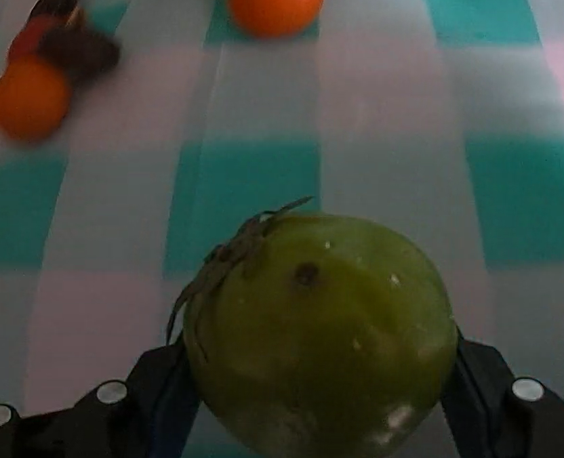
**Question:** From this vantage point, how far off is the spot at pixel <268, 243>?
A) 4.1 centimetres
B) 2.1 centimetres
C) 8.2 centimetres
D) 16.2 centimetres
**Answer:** C) 8.2 centimetres

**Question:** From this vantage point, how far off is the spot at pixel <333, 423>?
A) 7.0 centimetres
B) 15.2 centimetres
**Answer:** A) 7.0 centimetres

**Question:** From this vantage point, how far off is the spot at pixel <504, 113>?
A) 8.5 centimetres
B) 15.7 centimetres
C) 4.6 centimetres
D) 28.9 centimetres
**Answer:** B) 15.7 centimetres

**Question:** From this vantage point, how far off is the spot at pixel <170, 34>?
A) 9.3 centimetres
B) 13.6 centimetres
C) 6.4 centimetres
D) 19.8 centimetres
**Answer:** D) 19.8 centimetres

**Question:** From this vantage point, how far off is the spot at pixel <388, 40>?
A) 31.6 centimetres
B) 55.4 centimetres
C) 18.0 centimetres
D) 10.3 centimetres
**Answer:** C) 18.0 centimetres

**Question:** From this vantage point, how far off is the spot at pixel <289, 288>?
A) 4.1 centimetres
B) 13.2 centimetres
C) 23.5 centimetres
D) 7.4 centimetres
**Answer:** D) 7.4 centimetres

